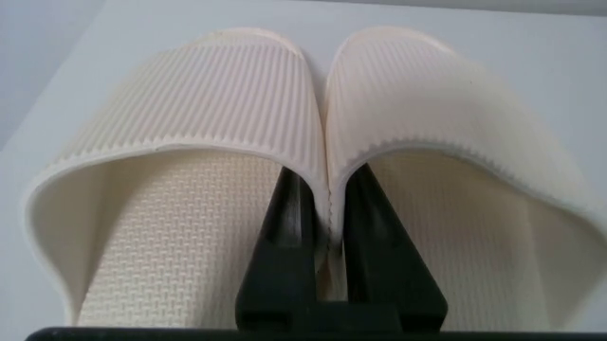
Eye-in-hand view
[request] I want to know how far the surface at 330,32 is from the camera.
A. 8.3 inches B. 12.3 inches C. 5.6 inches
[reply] A
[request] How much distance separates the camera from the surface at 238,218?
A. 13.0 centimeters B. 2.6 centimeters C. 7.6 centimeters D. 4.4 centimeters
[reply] A
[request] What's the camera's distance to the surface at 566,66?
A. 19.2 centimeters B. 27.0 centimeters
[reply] A
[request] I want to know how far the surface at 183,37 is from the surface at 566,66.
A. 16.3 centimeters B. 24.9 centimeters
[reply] B
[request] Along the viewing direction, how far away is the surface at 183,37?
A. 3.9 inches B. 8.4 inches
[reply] B
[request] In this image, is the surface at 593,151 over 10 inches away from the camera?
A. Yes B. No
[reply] B
